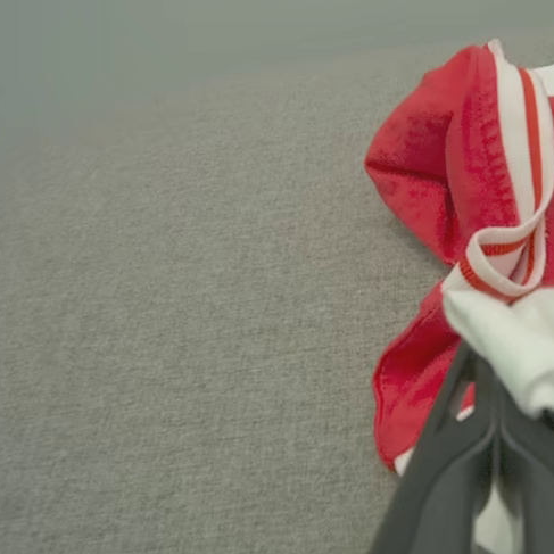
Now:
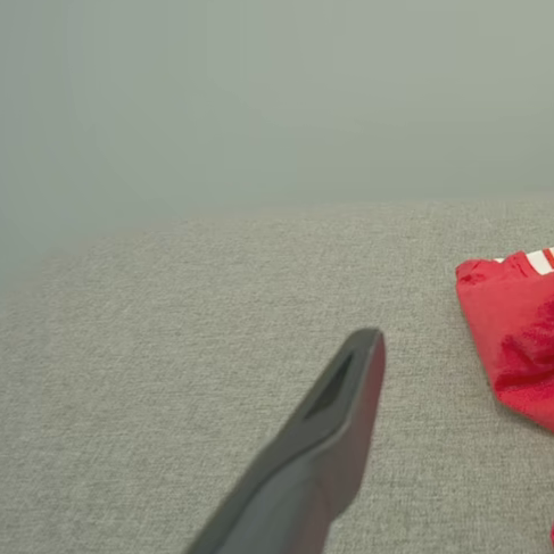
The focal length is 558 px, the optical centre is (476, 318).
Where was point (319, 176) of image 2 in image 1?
[279, 59]
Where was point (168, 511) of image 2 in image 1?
[159, 331]
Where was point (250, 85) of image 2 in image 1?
out of view
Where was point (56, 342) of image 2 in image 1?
[26, 213]
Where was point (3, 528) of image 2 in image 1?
[0, 368]
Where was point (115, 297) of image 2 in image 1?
[79, 167]
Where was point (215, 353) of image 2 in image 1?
[187, 198]
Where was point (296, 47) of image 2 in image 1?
out of view
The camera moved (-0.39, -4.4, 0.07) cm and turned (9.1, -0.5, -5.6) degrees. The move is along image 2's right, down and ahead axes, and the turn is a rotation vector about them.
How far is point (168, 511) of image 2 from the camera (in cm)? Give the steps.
In image 1: (159, 331)
Lens distortion: small
Corrected for the turn = (159, 331) rotated by (-9.1, 0.5, 5.6) degrees = (158, 389)
Disparity in y = 389 - 511 = -122 px
Pixels from centre = 389 - 318 = 71 px
Depth = (focal length × move down - pixels from centre × move ahead) / disparity = (558 × (-4.4) - 71 × 0.07) / (-122) = (-2455.2 - 4.97) / (-122) = -2460.17 / (-122) = 20.2 cm
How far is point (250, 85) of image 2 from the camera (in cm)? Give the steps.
In image 1: out of view, so can't triangulate
Estimated depth ≈ 64.4 cm
